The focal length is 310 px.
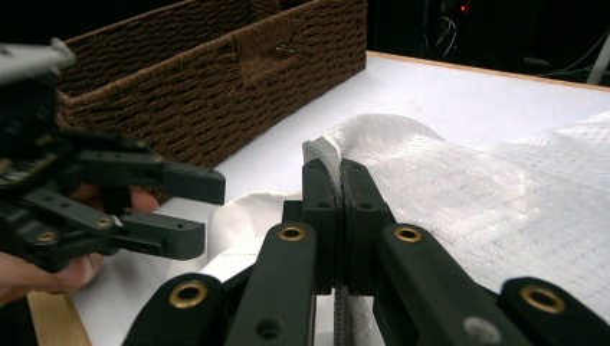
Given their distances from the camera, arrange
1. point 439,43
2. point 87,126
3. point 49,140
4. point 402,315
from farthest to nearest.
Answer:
point 439,43 → point 87,126 → point 49,140 → point 402,315

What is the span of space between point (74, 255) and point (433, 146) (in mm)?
249

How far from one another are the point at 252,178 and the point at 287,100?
0.119m

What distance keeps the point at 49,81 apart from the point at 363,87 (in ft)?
1.150

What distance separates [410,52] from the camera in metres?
1.577

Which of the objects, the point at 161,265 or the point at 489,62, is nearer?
the point at 161,265

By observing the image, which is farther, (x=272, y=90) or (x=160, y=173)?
(x=272, y=90)

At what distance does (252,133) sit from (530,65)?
1.685 m

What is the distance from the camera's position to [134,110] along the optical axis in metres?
0.260

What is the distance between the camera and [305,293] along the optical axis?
5.4 cm

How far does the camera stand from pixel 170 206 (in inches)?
12.10

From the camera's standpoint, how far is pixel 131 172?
19.7 centimetres

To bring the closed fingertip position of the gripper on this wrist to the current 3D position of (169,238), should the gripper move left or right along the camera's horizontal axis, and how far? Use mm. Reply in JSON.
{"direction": "left", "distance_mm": 77}

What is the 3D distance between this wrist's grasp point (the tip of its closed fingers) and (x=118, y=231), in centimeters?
11.2

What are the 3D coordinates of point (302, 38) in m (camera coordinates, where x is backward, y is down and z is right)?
(-0.364, -0.157, -0.002)

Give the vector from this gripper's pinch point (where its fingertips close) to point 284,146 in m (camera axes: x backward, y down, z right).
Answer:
(-0.244, -0.037, -0.032)

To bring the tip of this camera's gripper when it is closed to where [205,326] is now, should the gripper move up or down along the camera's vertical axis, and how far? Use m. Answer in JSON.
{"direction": "down", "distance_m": 0.018}

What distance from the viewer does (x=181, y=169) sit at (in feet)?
0.647

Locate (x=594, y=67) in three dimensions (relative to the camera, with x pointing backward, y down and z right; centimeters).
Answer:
(-122.4, -41.5, 114.2)

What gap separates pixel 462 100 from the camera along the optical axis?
37.1 centimetres

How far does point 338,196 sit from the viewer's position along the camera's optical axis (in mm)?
94

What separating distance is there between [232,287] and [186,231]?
0.329ft

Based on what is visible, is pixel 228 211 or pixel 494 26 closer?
pixel 228 211

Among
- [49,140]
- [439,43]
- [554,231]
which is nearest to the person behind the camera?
[49,140]

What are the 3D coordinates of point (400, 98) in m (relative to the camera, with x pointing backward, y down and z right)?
(-0.396, -0.094, 0.122)

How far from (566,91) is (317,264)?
0.424 m

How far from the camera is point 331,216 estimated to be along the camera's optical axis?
8.1 centimetres
